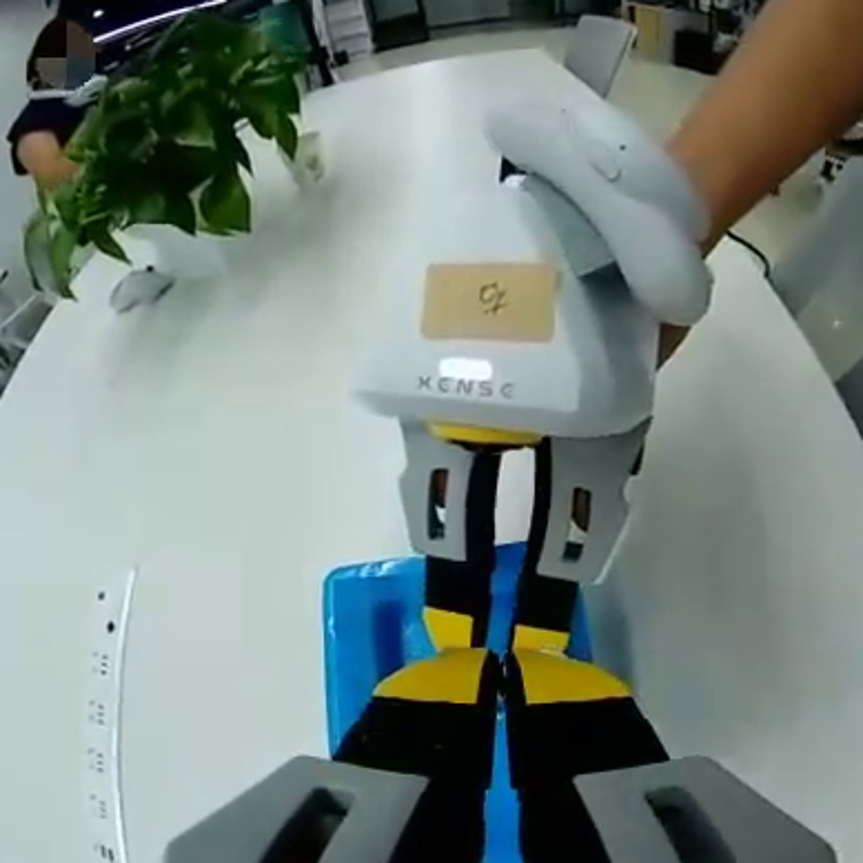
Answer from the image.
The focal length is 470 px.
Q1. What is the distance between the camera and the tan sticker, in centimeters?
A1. 8.7

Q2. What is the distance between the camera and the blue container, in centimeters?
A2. 24.0

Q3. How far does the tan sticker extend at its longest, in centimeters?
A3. 2.5

